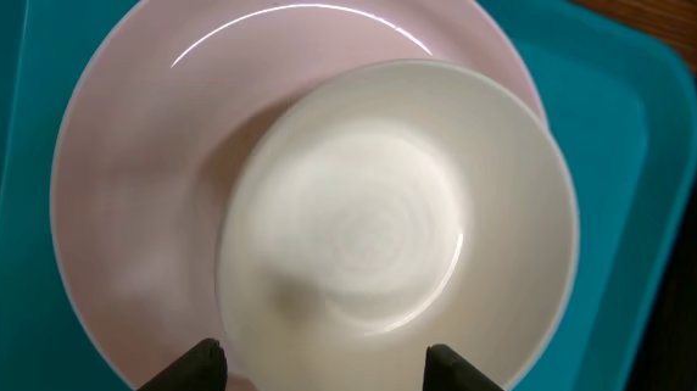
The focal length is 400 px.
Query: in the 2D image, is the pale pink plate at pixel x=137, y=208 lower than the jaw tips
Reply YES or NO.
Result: NO
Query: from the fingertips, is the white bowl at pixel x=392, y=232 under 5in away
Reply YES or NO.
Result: YES
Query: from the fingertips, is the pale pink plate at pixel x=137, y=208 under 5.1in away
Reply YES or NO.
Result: YES
